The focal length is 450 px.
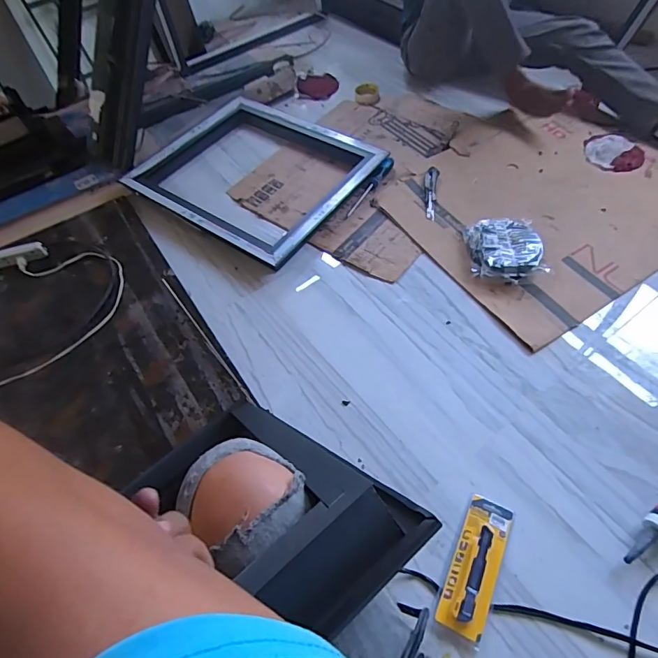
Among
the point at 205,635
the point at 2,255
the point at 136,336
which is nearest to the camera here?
the point at 205,635

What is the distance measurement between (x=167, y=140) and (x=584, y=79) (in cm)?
128.2

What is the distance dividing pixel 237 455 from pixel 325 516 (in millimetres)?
101

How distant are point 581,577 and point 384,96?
1.43 m

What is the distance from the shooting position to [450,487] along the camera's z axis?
80.5cm

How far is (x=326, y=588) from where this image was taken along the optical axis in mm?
307

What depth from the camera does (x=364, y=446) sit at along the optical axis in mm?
859

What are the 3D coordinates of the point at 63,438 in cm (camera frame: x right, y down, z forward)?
(-51.6, 21.2, 87.2)

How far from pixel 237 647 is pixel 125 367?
3.102ft

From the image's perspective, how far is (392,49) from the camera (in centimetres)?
168.9

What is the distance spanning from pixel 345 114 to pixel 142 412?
3.606ft

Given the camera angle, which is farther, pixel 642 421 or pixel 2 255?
pixel 2 255

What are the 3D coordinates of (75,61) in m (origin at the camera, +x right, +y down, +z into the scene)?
(-0.976, -1.027, 1.727)

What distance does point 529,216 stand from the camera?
116.5cm

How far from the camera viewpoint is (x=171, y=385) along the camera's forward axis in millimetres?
929

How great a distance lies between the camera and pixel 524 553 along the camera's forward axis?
738 millimetres

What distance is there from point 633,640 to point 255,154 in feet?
4.63

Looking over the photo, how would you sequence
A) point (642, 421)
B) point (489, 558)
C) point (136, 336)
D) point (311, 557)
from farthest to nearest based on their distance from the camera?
point (136, 336)
point (642, 421)
point (489, 558)
point (311, 557)

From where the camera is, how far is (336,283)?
41.97 inches

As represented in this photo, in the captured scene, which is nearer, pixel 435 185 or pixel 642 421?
pixel 642 421

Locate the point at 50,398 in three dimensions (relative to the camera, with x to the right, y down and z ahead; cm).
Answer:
(-57.8, 14.4, 93.4)

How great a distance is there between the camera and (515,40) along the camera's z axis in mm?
1247

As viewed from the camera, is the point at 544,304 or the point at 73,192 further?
the point at 73,192
